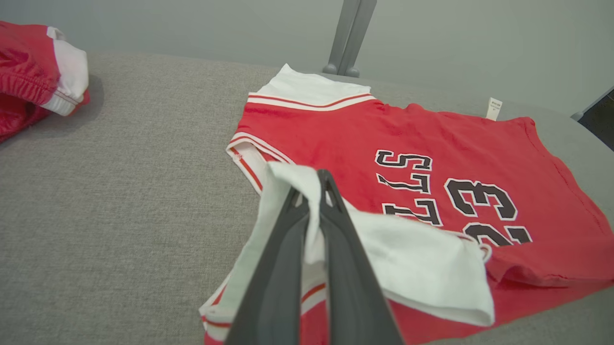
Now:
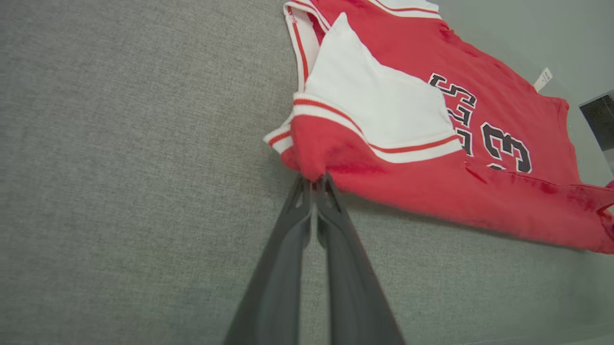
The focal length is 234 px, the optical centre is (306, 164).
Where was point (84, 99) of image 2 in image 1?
out of view
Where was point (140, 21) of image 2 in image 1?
[77, 294]
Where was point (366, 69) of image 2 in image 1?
hidden
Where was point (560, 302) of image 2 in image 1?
out of view
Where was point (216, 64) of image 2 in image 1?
[159, 320]
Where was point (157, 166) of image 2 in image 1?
out of view
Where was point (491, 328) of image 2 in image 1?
out of view
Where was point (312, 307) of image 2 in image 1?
out of view
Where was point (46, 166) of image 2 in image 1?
out of view
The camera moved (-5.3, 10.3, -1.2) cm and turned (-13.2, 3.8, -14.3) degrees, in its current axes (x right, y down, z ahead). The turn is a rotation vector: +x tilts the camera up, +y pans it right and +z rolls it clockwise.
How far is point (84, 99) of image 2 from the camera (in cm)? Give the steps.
Match in image 1: out of view, so can't triangulate
Depth ≈ 12.3 cm
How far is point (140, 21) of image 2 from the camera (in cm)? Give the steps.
Match in image 1: (77, 294)
Lens distortion: too large to triangulate
Depth ≈ 14.6 cm
